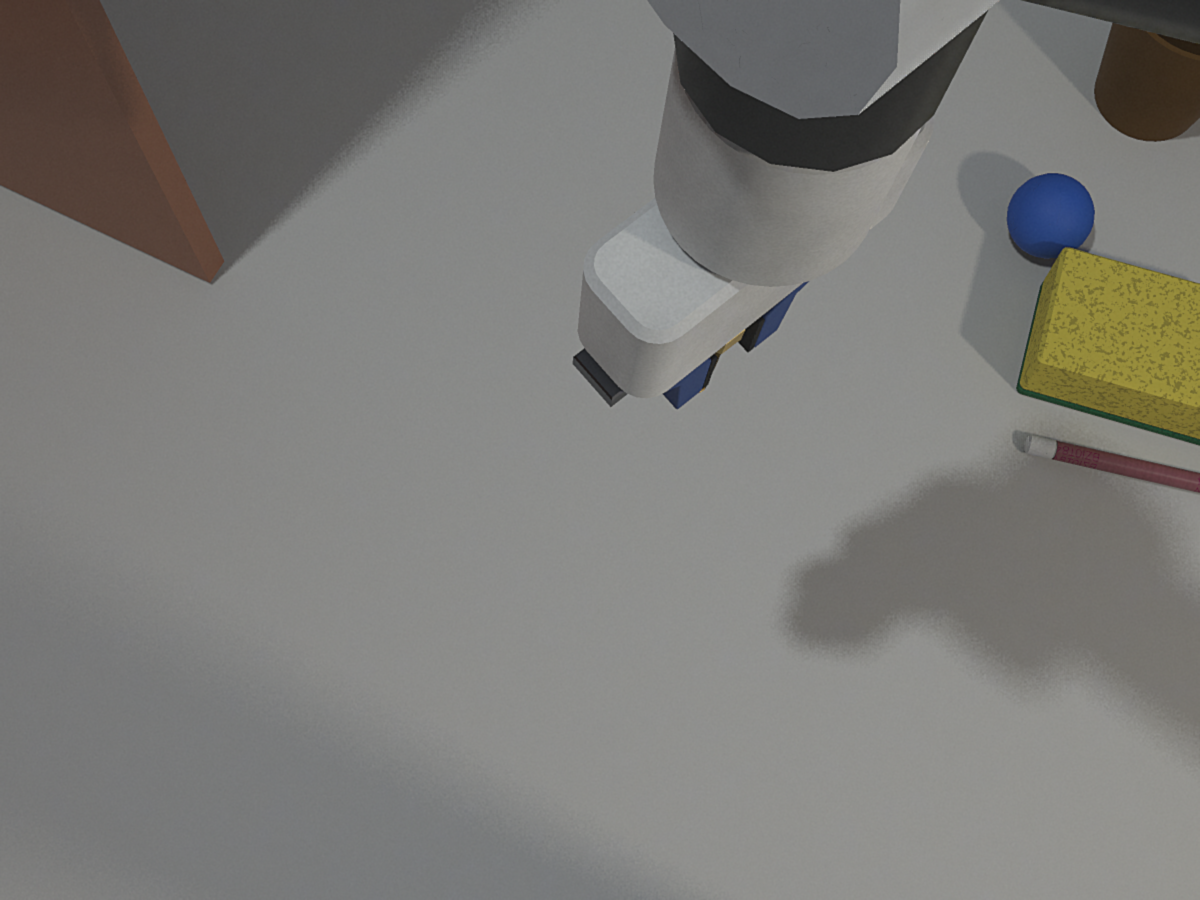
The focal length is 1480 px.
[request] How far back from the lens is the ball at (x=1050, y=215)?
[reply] 73.1 centimetres
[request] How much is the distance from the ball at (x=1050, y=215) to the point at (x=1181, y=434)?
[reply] 12.5 centimetres
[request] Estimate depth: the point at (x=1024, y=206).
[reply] 73.9 centimetres
